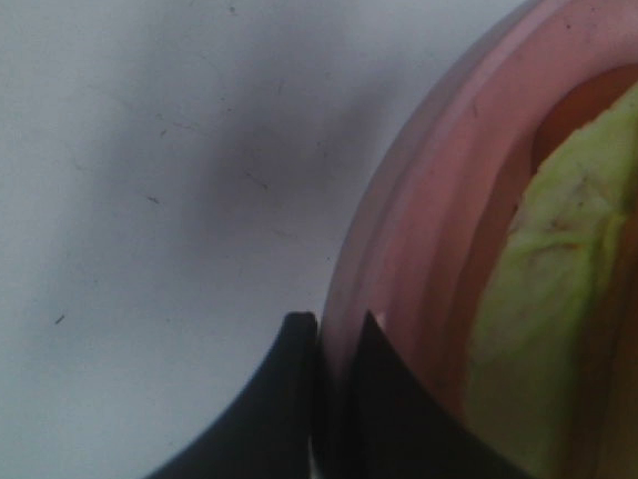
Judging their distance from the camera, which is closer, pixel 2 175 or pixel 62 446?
pixel 2 175

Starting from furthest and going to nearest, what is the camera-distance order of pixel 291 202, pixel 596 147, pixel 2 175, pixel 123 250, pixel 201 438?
pixel 291 202 > pixel 123 250 > pixel 2 175 > pixel 596 147 > pixel 201 438

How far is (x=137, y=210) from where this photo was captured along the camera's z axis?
0.212 metres

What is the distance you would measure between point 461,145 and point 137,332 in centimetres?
15.5

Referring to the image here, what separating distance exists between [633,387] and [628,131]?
2.03 inches

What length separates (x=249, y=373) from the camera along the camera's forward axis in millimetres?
244

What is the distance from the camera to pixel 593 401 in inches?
4.72

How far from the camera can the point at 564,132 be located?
11.5 centimetres

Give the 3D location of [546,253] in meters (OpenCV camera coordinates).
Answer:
(0.048, 0.003, 0.118)

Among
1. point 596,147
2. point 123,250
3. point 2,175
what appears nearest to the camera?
point 596,147

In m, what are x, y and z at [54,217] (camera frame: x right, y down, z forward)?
(-0.094, -0.008, 0.200)

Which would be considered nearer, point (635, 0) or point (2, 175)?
point (635, 0)

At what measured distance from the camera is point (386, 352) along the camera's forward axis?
0.319 feet

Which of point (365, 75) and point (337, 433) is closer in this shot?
point (337, 433)

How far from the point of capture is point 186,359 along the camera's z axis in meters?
0.231

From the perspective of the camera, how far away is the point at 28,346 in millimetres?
204

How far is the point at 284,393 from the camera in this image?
85mm

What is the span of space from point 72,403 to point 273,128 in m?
0.131

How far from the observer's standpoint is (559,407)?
0.402ft

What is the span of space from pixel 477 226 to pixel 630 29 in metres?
0.054

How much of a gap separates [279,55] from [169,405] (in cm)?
14.9

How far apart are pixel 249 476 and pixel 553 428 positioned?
0.084 meters

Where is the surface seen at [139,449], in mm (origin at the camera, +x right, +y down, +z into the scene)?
(-72, 83, 229)
